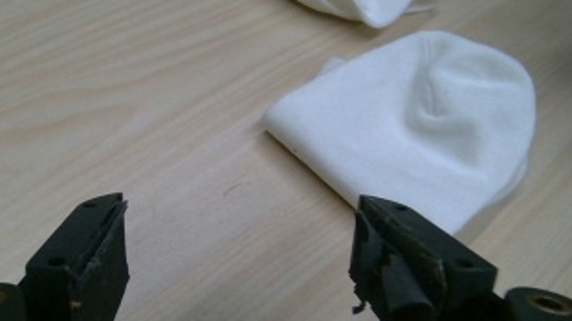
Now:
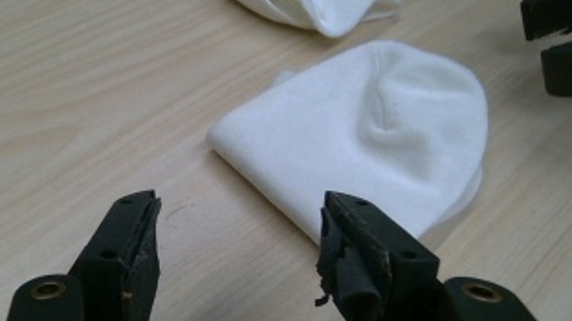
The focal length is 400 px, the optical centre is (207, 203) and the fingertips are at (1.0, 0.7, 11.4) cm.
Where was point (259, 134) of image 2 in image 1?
[314, 117]
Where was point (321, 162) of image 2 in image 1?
[372, 145]
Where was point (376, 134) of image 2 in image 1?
[426, 120]
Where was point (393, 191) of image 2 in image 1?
[443, 175]
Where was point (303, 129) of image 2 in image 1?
[356, 113]
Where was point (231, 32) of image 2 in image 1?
[276, 20]
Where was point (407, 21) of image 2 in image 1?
[446, 14]
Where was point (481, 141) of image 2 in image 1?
[529, 129]
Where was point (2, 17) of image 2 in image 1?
out of view
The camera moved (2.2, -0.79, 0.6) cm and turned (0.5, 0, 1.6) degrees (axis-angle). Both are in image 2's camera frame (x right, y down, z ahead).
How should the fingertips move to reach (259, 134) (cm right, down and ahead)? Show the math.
In image 1: (314, 117)
Lens distortion: small
Without the rotation = (314, 117) rotated by (-0.5, 0, -1.6) degrees = (311, 118)
Parallax in x = 311 - 259 = 52 px
Pixels from centre = 311 - 207 = 104 px
Depth = (focal length × move right - pixels from centre × move ahead) / parallax = (400 × 2.2 - 104 × 0.6) / 52 = (880 - 62.4) / 52 = 817.6 / 52 = 15.7 cm
Right of the camera = (x - centre x) × depth / focal length = (259 - 207) × 15.7 / 400 = 2.0 cm
Down from the camera = (y - centre y) × depth / focal length = (134 - 203) × 15.7 / 400 = -2.7 cm
From the fingertips = (right, down, depth) - fingertips = (2.0, -2.7, 15.7) - (1.0, 0.7, 11.4) = (1.0, -3.4, 4.3) cm
Would closing now pinch that exact spot? no
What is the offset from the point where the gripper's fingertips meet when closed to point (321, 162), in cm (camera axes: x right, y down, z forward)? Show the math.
In image 1: (372, 145)
Lens distortion: small
Without the rotation = (372, 145) rotated by (-0.5, 0, -1.6) degrees = (370, 144)
Parallax in x = 370 - 321 = 49 px
Pixels from centre = 370 - 207 = 163 px
Depth = (focal length × move right - pixels from centre × move ahead) / parallax = (400 × 2.2 - 163 × 0.6) / 49 = (880 - 97.8) / 49 = 782.2 / 49 = 16.0 cm
Right of the camera = (x - centre x) × depth / focal length = (321 - 207) × 16.0 / 400 = 4.6 cm
Down from the camera = (y - centre y) × depth / focal length = (162 - 203) × 16.0 / 400 = -1.6 cm
From the fingertips = (right, down, depth) - fingertips = (4.6, -1.6, 16.0) - (1.0, 0.7, 11.4) = (3.6, -2.3, 4.6) cm
Would closing now pinch that exact spot? no
